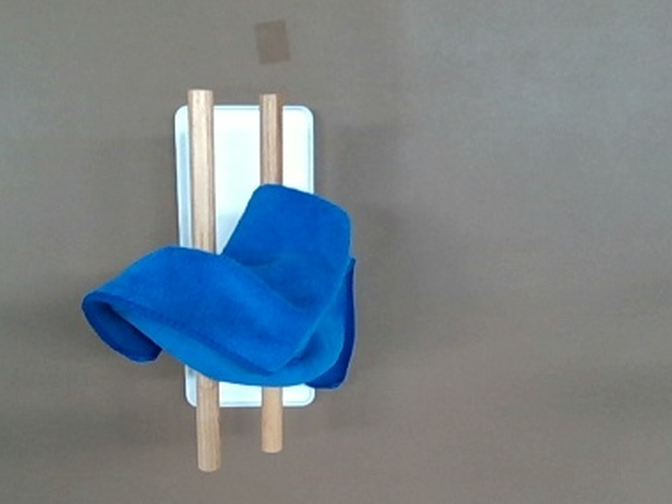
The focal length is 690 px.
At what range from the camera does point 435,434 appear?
1.908 feet

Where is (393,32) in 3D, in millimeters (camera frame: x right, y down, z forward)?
(44, -167, 544)

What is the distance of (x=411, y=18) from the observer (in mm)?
544

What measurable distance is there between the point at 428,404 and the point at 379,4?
323mm

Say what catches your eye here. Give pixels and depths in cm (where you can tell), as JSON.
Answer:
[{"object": "towel", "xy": [236, 308], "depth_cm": 37.5}, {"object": "rack", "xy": [292, 124]}]

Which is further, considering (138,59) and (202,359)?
(138,59)

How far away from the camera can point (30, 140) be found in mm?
531

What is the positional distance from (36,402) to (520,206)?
43.0 centimetres

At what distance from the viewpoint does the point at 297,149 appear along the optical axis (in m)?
0.539

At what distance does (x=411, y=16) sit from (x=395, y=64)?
37 millimetres

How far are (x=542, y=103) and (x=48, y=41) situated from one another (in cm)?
38.2

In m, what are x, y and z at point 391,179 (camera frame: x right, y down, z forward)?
(0.044, -0.056, 0.555)

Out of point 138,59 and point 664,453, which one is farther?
point 664,453

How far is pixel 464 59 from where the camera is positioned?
55.0 centimetres

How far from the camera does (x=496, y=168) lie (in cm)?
56.0

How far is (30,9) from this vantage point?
1.712 feet

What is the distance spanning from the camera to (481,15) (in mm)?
547

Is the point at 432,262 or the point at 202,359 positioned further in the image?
the point at 432,262
